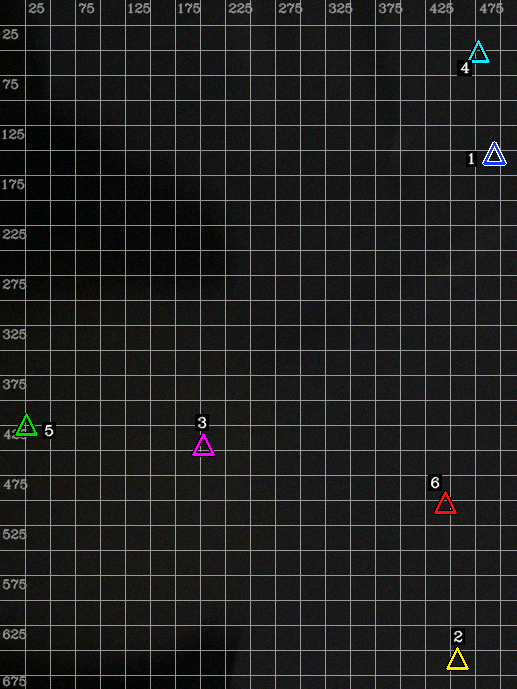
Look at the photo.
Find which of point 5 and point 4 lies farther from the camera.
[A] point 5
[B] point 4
B
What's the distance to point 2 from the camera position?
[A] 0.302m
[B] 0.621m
A
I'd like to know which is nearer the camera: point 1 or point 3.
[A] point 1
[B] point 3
B
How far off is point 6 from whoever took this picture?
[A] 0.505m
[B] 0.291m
B
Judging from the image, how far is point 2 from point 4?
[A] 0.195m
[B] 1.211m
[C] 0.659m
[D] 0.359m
A
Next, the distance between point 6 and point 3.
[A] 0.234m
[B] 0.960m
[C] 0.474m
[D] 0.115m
A
